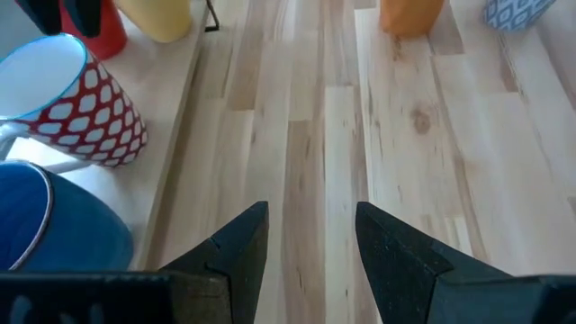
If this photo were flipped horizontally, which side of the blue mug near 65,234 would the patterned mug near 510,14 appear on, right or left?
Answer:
Left
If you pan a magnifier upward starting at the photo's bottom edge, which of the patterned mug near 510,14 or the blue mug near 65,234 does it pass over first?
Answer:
The blue mug
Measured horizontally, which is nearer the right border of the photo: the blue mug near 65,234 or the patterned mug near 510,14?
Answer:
The patterned mug
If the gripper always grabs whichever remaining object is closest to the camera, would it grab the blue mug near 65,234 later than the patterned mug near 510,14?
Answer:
No
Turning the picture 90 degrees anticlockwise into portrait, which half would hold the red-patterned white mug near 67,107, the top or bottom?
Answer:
Bottom
